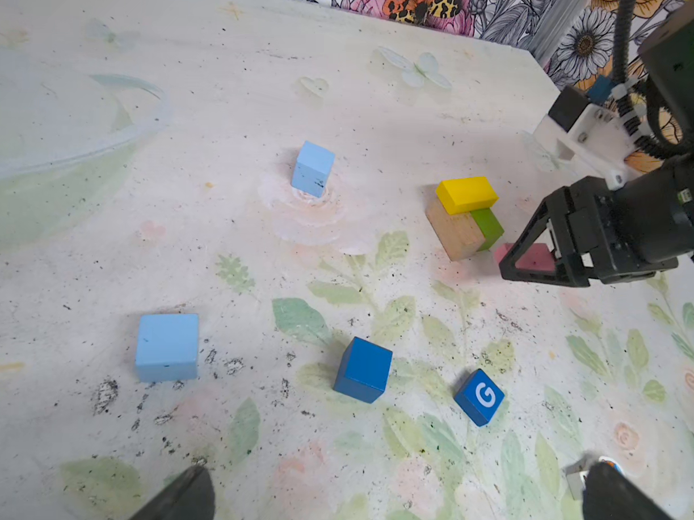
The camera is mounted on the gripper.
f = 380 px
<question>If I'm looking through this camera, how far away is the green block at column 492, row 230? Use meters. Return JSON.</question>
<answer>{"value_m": 0.393}</answer>
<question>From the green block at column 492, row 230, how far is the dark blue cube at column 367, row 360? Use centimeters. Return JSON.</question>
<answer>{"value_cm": 19.8}</answer>
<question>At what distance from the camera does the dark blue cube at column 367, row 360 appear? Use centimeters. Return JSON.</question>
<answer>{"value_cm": 26.6}</answer>
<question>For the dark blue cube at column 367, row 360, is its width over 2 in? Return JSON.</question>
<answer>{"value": false}</answer>
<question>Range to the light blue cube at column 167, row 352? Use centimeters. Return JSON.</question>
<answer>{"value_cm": 22.0}</answer>
